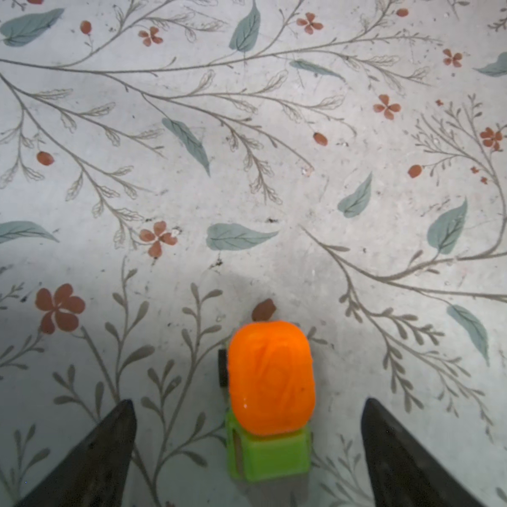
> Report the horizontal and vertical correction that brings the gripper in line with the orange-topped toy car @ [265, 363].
Right by 0.6 cm, then up by 2.4 cm
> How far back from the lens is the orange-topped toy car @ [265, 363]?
8.3 cm
